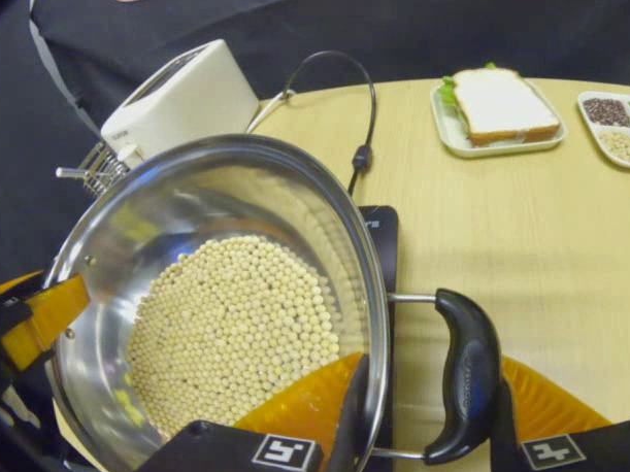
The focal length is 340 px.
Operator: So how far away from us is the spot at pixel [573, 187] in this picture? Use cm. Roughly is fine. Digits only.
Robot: 25
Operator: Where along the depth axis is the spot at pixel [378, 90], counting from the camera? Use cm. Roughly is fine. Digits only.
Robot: 46
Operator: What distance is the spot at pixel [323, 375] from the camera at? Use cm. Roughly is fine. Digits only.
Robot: 12
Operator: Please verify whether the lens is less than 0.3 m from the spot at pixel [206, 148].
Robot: yes
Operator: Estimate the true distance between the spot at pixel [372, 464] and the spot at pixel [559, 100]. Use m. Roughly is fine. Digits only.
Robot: 0.51
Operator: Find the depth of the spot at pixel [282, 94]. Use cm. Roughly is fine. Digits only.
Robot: 51
